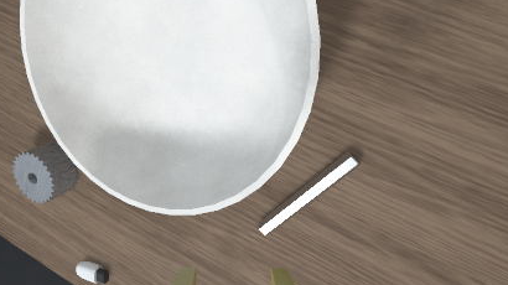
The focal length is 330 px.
relative position of the bowl at (171,51) wrt fingertips in gripper coords
a) 3.5 centimetres to the right, 6.9 centimetres down, 10.6 centimetres forward
b) 3.5 centimetres to the left, 6.9 centimetres down, 10.6 centimetres forward
c) 3.5 centimetres to the right, 6.9 centimetres up, 10.6 centimetres forward
d) 3.5 centimetres to the left, 6.9 centimetres up, 10.6 centimetres forward
d)
How do I reposition the tool tip sideways and up or down so it's aimed at the spot at pixel (16,118)?
a) 16.7 centimetres to the right, 2.2 centimetres up
b) 16.7 centimetres to the left, 2.2 centimetres up
c) 16.7 centimetres to the left, 2.2 centimetres down
d) 16.7 centimetres to the right, 2.2 centimetres down
b)
Can you tell me the distance from the gripper's fingers to the driver bit at (310,192)?
a) 5.3 centimetres
b) 3.2 centimetres
c) 8.9 centimetres
c)
Compute the depth of the gear at (45,172) in camera coordinates.
a) 22.7 centimetres
b) 9.8 centimetres
c) 14.9 centimetres
a)
Please say distance from gripper finger tip until the spot at pixel (466,284).
a) 14.1 centimetres
b) 24.2 centimetres
c) 8.2 centimetres
a)
The spot at pixel (67,58): lateral and vertical shift needed to align the TCP?
a) 9.2 centimetres to the right, 6.5 centimetres down
b) 9.2 centimetres to the right, 6.5 centimetres up
c) 9.2 centimetres to the left, 6.5 centimetres down
d) 9.2 centimetres to the left, 6.5 centimetres up
d)
